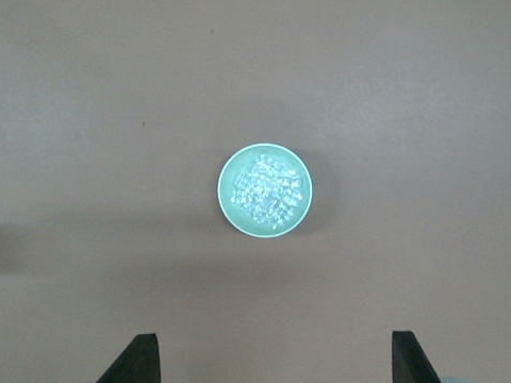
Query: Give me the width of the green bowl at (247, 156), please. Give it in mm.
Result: 135mm.
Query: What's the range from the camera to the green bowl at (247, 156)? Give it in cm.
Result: 61.3cm.
